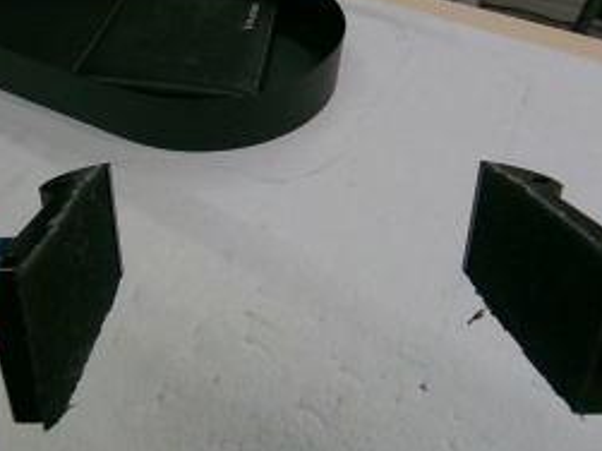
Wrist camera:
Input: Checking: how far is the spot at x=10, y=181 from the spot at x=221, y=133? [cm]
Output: around 9.8 cm
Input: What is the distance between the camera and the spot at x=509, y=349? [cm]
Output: around 19.1 cm
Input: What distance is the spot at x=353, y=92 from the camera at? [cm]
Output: around 29.1 cm
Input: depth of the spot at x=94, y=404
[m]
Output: around 0.161 m
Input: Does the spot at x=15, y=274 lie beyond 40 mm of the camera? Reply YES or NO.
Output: YES
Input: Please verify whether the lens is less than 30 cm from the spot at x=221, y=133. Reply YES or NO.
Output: YES
